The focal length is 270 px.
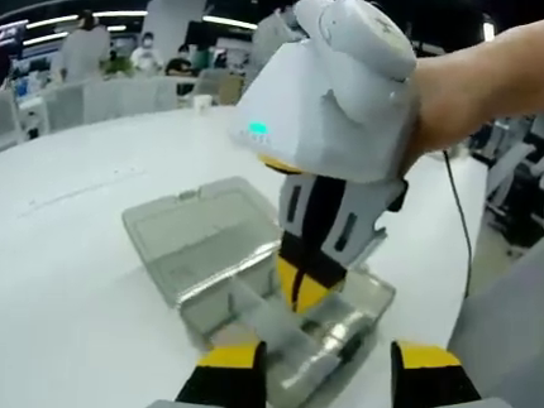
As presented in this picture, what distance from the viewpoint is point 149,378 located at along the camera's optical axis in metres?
0.170

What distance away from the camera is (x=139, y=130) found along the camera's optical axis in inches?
30.93

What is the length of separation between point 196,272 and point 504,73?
281 mm

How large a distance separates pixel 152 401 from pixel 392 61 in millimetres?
252

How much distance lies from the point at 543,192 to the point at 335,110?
106.55 inches

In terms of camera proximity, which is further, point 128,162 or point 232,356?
point 128,162

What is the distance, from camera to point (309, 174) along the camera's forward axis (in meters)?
0.171

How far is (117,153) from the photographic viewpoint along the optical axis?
594mm

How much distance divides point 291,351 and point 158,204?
0.198m

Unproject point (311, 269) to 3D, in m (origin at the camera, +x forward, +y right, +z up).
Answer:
(0.177, 0.026, -0.044)

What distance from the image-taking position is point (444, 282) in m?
0.310

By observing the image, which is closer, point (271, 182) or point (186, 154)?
point (271, 182)

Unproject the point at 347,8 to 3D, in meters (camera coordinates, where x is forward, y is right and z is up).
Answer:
(0.069, 0.021, 0.065)

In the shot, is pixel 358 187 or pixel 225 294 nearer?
pixel 358 187

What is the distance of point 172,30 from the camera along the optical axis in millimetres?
3752

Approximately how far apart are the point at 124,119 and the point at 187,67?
8.835ft

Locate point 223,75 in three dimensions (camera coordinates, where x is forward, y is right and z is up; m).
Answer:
(2.800, -0.606, 1.466)

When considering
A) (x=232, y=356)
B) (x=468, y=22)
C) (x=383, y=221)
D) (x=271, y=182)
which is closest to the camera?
(x=232, y=356)

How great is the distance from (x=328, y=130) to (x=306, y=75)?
0.023m

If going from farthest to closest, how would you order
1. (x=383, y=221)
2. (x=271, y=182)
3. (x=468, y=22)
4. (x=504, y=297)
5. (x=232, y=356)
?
(x=468, y=22), (x=271, y=182), (x=383, y=221), (x=504, y=297), (x=232, y=356)

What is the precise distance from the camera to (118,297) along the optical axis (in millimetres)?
238

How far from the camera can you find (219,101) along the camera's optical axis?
297.8cm

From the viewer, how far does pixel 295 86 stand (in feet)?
0.307
